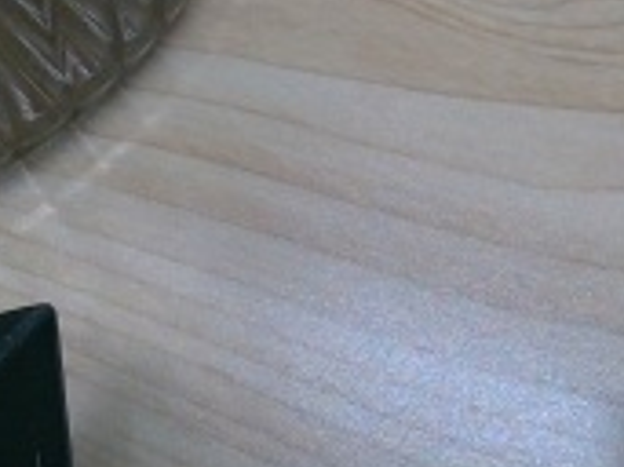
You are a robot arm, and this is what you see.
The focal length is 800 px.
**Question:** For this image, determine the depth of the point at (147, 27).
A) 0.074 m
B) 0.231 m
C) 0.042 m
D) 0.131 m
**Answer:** D

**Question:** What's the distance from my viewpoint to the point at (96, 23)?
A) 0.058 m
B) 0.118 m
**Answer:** B

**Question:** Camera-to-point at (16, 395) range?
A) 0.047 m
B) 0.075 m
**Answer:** B

